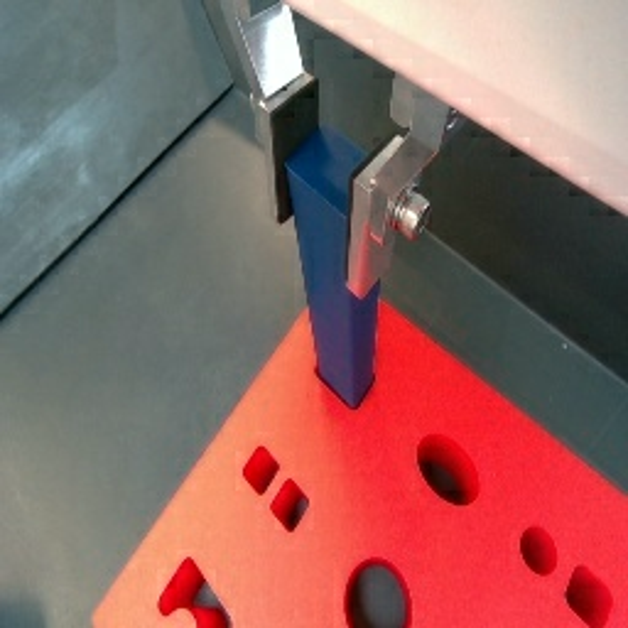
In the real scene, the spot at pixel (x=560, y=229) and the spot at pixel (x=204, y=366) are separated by 0.277 m, point to point.
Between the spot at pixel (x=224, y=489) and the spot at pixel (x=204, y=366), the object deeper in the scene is the spot at pixel (x=204, y=366).
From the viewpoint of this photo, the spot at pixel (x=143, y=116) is 0.421 m away.
